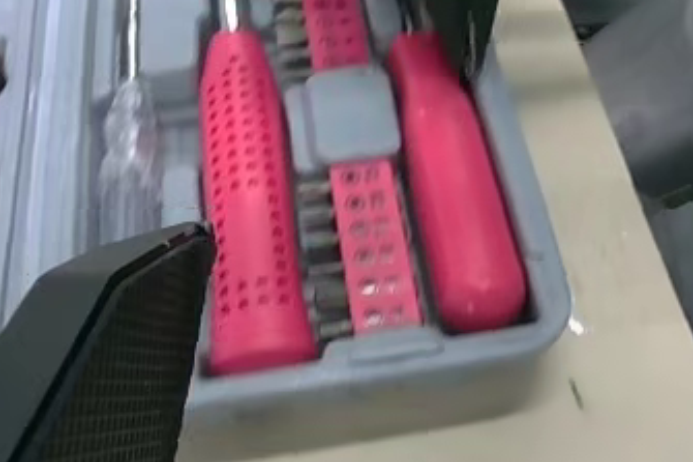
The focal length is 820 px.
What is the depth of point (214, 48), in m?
0.234
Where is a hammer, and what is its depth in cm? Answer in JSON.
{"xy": [247, 197], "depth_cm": 20.5}
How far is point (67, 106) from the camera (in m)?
0.217
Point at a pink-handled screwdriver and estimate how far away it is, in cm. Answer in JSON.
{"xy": [447, 177], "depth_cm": 20.6}
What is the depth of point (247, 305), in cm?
19.0
